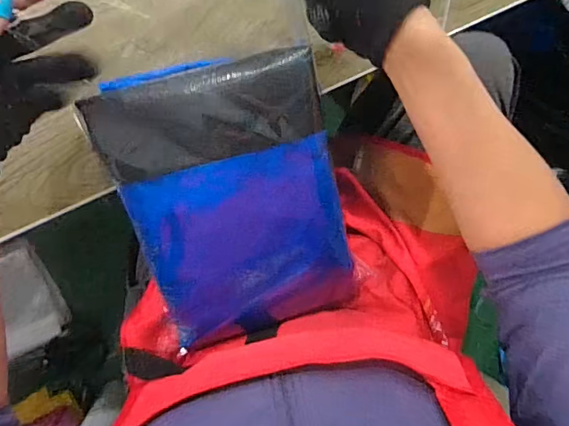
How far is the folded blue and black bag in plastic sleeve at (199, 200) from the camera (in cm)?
39.7
